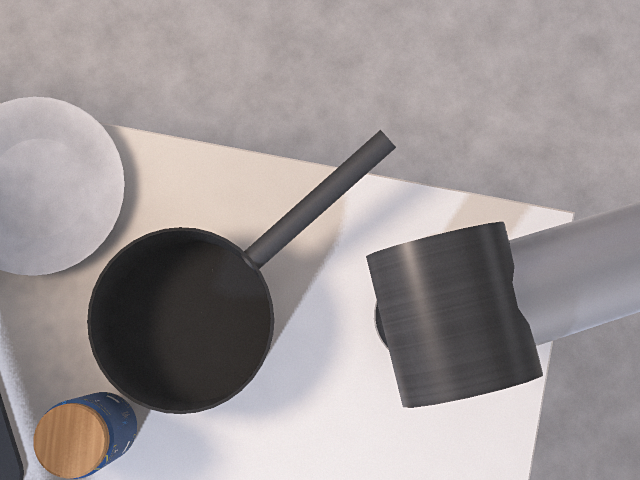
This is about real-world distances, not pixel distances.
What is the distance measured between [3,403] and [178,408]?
0.195m

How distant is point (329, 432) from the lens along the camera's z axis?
1.070m

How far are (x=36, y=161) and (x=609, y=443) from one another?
112.3cm

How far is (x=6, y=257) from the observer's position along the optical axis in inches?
41.92

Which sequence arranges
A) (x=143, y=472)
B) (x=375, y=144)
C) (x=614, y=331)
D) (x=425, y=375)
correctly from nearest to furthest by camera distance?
1. (x=425, y=375)
2. (x=375, y=144)
3. (x=143, y=472)
4. (x=614, y=331)

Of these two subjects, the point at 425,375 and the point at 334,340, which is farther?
the point at 334,340

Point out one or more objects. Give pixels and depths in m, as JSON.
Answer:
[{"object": "pot", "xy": [199, 303], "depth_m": 1.076}]

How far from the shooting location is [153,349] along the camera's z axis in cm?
107.1

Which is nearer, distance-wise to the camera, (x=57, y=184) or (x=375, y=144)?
(x=375, y=144)

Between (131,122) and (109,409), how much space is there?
947 millimetres

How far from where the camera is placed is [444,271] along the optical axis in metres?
0.495

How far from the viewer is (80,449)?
36.01 inches

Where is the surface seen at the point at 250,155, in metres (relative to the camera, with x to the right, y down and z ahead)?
(-0.070, -0.086, 1.094)

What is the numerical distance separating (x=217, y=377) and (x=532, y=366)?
1.985 ft

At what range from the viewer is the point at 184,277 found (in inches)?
42.45

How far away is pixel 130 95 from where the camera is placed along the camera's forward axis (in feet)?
6.031

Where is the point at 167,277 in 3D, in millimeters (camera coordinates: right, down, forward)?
(-152, 37, 1078)

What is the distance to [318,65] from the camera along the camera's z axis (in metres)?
1.846
